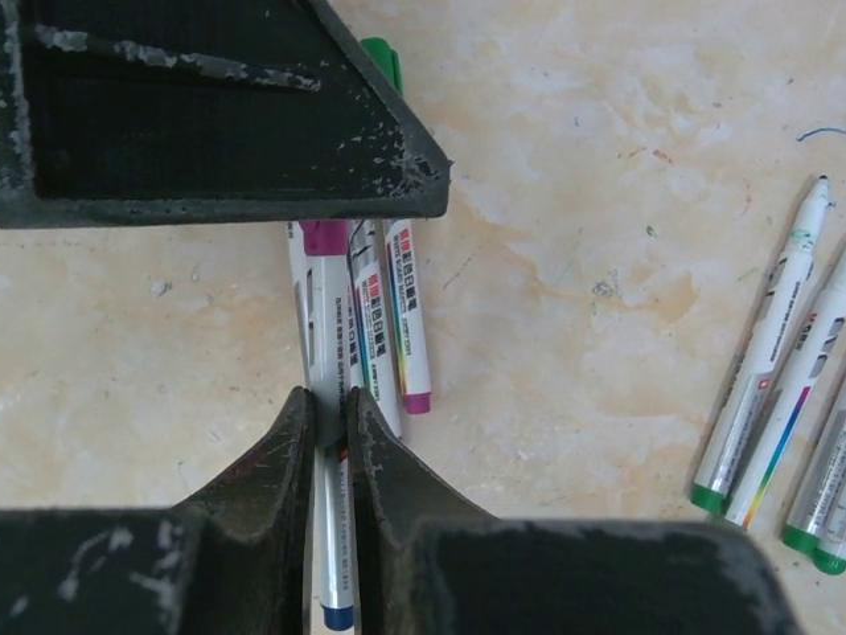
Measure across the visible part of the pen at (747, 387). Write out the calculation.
True size ≈ 12.8 cm
Opposite edges: (702, 507), (827, 181)
Size in the image = √((827 − 702)² + (507 − 181)²) = 349 px
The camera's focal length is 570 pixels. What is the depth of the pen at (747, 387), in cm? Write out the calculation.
Distance = focal length × true size ÷ size in the image = 570 × 12.8 ÷ 349 = 20.9 cm
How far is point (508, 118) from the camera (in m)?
0.220
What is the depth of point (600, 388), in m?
0.215
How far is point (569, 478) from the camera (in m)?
0.215
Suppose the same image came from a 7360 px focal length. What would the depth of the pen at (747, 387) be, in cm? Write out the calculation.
Distance = focal length × true size ÷ size in the image = 7360 × 12.8 ÷ 349 = 269.9 cm
